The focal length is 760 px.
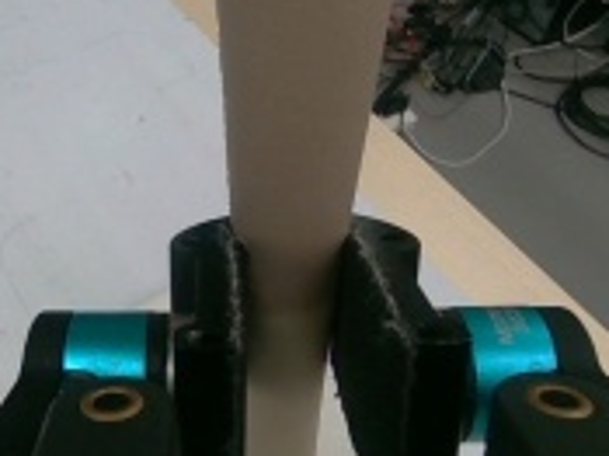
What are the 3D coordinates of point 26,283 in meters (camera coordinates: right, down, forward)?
(-0.167, 0.033, 0.438)

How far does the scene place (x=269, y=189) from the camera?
0.089 m

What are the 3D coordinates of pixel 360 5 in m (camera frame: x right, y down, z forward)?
(0.005, -0.021, 0.074)

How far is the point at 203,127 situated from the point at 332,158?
46.6 cm

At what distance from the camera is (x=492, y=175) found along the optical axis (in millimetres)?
1518

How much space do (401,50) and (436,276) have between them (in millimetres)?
1295

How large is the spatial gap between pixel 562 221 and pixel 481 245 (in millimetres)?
1013

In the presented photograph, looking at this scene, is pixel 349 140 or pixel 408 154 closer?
pixel 349 140

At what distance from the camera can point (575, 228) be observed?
57.55 inches

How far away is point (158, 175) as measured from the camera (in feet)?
1.663

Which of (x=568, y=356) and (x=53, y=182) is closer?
(x=568, y=356)

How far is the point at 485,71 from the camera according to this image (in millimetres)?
1685

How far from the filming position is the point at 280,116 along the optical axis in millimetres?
82

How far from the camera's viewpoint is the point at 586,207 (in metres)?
1.498

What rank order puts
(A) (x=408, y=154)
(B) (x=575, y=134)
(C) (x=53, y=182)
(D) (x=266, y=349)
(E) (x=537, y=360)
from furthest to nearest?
(B) (x=575, y=134)
(A) (x=408, y=154)
(C) (x=53, y=182)
(D) (x=266, y=349)
(E) (x=537, y=360)

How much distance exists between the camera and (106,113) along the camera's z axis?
53.6cm

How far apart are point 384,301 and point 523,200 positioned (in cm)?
146.1

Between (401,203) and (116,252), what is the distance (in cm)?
19.6

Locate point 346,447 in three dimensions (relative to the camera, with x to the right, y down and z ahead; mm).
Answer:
(21, 114, 396)

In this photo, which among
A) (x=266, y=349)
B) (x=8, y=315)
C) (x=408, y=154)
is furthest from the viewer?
(x=408, y=154)

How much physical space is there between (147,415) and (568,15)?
1.793 meters

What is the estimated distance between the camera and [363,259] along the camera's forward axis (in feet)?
0.306

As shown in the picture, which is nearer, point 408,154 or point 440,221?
point 440,221
